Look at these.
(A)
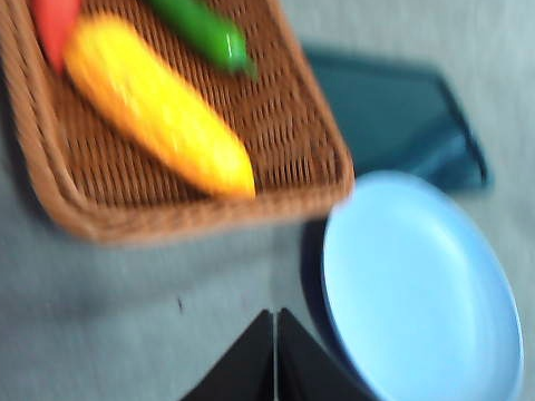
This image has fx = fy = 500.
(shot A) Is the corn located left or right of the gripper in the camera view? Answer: left
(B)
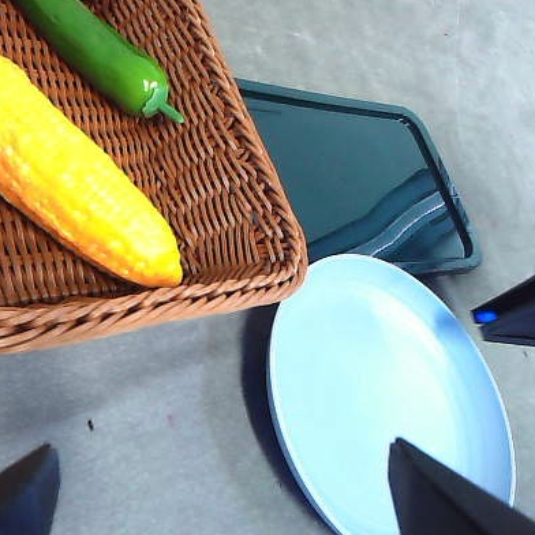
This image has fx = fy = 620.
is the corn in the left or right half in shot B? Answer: left
